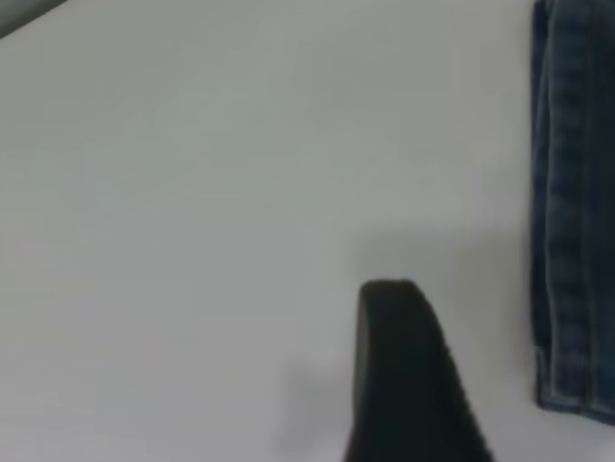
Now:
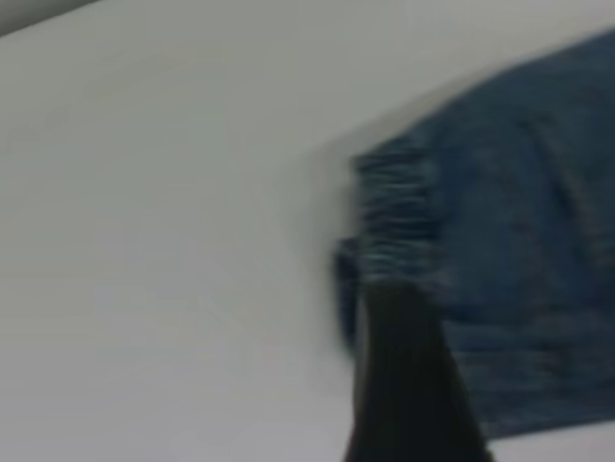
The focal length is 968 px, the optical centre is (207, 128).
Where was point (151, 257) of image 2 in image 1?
out of view
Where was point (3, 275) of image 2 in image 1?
out of view
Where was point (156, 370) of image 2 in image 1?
out of view
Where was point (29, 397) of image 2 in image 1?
out of view
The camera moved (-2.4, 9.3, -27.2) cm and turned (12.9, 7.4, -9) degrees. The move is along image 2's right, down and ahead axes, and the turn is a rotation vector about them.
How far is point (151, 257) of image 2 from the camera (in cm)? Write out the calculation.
Match in image 1: out of view, so can't triangulate
Depth: about 48.4 cm
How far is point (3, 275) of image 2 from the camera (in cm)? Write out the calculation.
Match in image 1: out of view, so can't triangulate
Depth: about 51.4 cm
